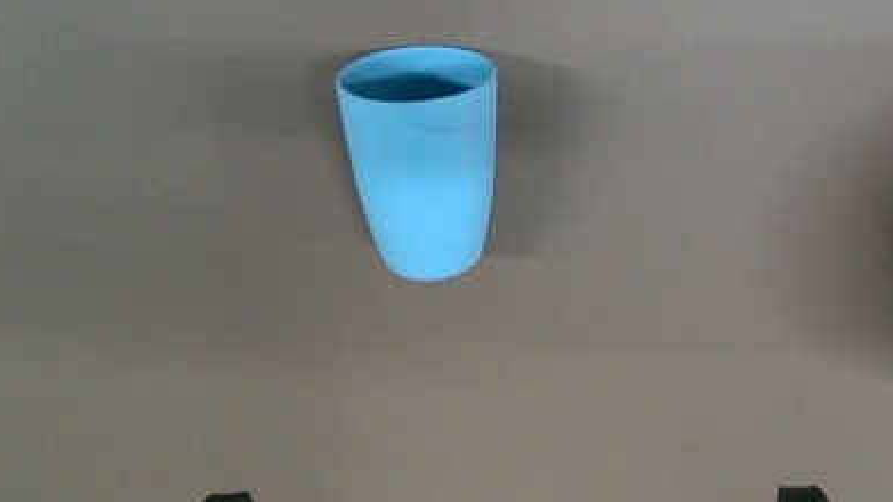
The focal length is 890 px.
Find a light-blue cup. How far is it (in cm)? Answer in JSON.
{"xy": [412, 142], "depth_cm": 41.0}
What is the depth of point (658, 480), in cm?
57.0
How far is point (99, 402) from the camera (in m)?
0.549
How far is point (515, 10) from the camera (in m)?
0.451
